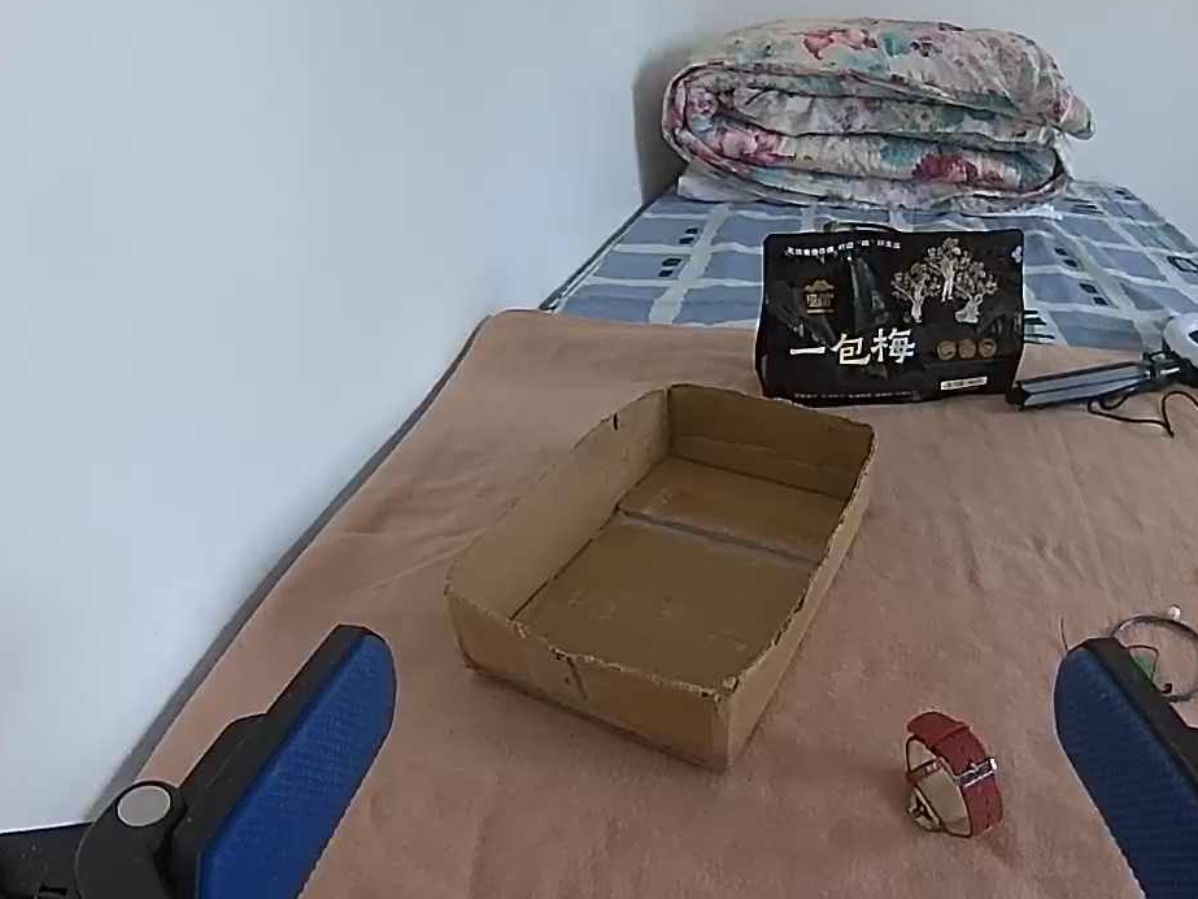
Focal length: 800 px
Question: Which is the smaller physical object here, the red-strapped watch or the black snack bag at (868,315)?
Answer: The red-strapped watch.

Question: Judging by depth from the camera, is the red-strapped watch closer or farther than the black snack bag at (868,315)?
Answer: Closer.

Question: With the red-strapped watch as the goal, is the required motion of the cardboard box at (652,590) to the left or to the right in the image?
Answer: Right.

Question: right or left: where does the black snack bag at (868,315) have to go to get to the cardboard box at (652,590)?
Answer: Left.

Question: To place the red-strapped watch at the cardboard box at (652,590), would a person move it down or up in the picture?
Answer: Up.

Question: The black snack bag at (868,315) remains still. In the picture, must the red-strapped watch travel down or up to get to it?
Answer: Up.

